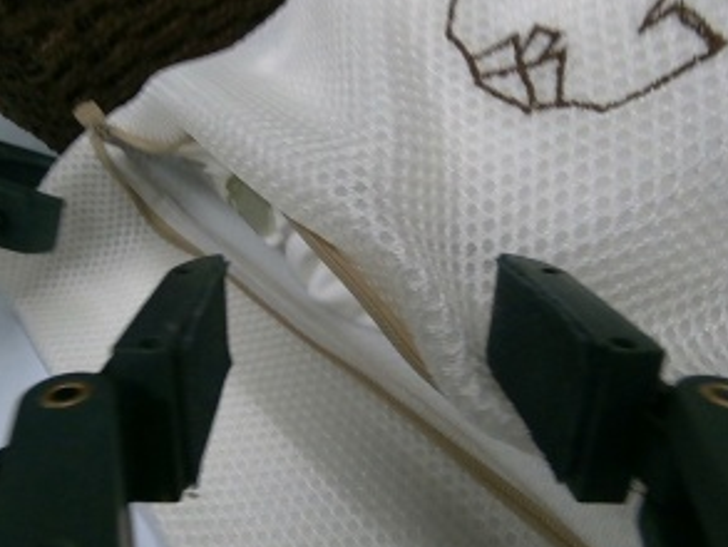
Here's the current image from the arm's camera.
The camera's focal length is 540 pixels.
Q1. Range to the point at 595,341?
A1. Its depth is about 2.9in.

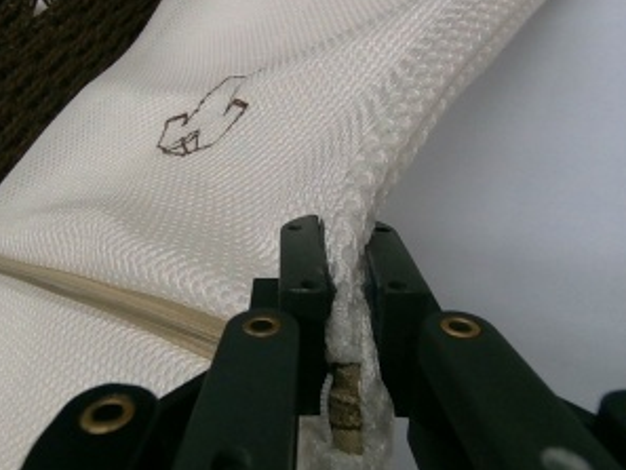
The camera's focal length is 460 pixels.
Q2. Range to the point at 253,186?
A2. Its depth is about 7.4in.

